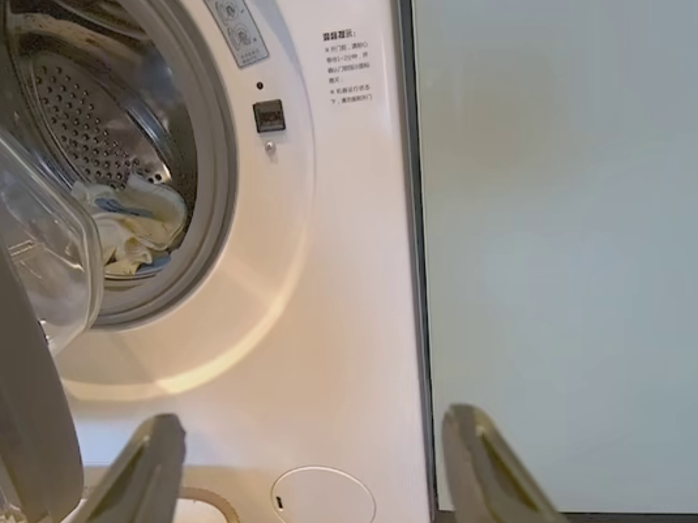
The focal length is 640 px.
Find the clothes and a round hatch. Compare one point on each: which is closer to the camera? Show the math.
Clothes: pixel (128, 224), depth ~ 58.5 cm
Round hatch: pixel (322, 502), depth ~ 69.3 cm
Compare the depths: 58.5 < 69.3
Closer: clothes
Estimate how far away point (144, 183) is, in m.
0.57
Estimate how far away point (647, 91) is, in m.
0.42
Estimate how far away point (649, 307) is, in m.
0.51
